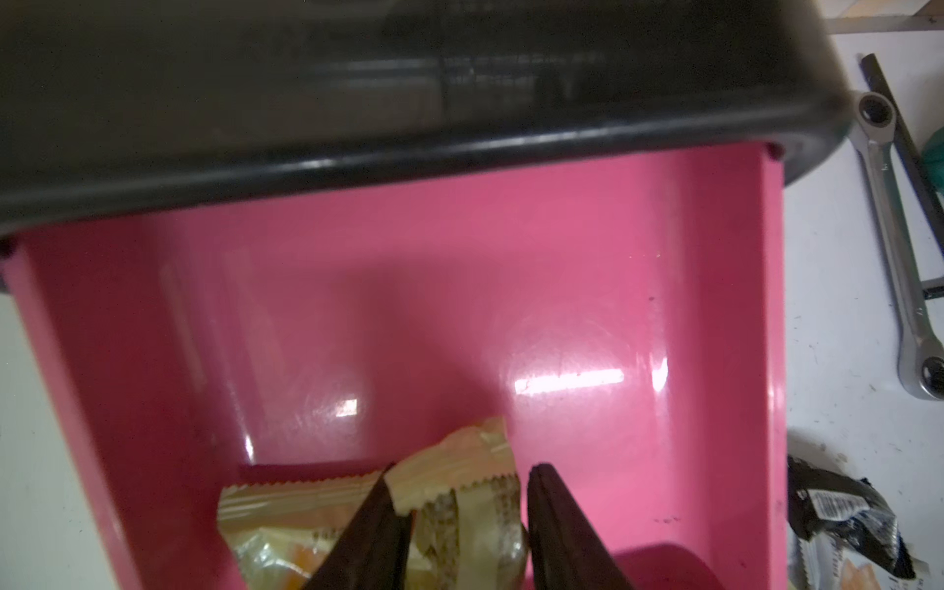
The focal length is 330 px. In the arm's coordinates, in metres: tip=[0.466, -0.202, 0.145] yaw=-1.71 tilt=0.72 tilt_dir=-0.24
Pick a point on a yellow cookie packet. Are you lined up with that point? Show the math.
Yellow cookie packet: at (460, 456)
Going straight down, the gripper lands at: (470, 479)
Error right in the picture ≈ -0.004 m
Error up in the picture ≈ 0.008 m
Picture right, in the arm's axes = (cos(yaw), sin(yaw)) = (cos(-1.71), sin(-1.71)) = (-0.139, -0.990)
Picture up, in the arm's axes = (-sin(yaw), cos(yaw)) = (0.990, -0.139)
Move = error right · picture right + error up · picture up = -0.004 · (-0.139, -0.990) + 0.008 · (0.990, -0.139) = (0.008, 0.003) m
Target = tip + move = (0.466, -0.202) + (0.008, 0.003) = (0.474, -0.199) m
Distance to move = √(0.008² + 0.003²) = 0.009 m
Lined up (within 0.02 m)? 0.009 < 0.02, so yes
